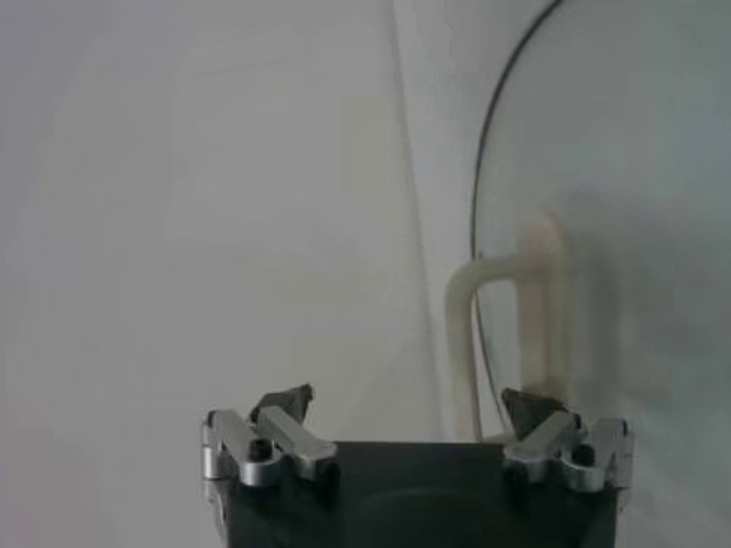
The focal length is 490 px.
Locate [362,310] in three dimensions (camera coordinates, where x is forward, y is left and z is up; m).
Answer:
(0.502, 0.002, -0.037)

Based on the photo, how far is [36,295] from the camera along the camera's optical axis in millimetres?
459

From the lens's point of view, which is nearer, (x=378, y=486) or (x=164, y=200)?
(x=378, y=486)

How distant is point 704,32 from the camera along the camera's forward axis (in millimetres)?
135

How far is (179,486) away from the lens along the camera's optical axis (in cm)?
51.1

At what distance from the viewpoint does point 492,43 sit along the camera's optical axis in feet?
0.878

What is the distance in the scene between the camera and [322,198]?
0.476m

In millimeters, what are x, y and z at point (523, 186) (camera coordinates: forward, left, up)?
(258, -85, 47)

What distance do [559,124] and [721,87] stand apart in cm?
8.5

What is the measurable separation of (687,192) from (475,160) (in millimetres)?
174

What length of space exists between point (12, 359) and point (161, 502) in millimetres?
200

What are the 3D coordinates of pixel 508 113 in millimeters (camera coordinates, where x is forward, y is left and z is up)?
(260, -77, 86)

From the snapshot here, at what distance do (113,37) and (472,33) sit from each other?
12.41 inches

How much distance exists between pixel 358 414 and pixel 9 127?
41.4cm

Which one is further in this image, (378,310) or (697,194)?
(378,310)

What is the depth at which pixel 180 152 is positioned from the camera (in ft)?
1.482

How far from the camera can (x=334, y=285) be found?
1.621ft

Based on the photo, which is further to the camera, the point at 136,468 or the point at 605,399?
the point at 136,468

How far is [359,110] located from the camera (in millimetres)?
465

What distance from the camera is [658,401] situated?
0.597 feet

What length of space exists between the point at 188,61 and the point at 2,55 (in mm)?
145

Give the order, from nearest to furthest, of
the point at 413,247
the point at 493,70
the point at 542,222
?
the point at 542,222 → the point at 493,70 → the point at 413,247

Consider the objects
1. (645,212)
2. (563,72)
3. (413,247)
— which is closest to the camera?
(645,212)
